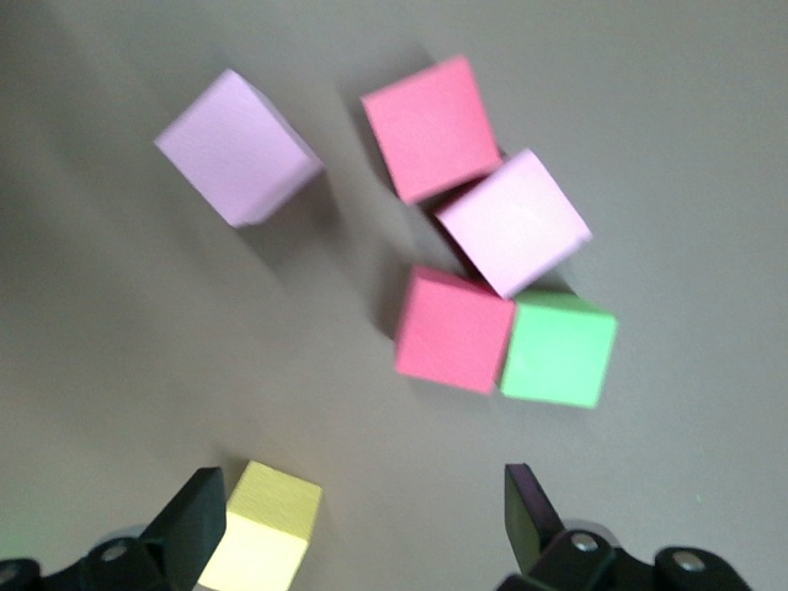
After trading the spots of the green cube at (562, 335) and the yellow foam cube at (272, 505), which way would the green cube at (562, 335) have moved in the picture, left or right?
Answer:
left
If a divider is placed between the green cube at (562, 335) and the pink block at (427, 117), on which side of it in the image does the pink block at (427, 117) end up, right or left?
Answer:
left
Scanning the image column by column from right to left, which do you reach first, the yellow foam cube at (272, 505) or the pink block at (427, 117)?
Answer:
the pink block
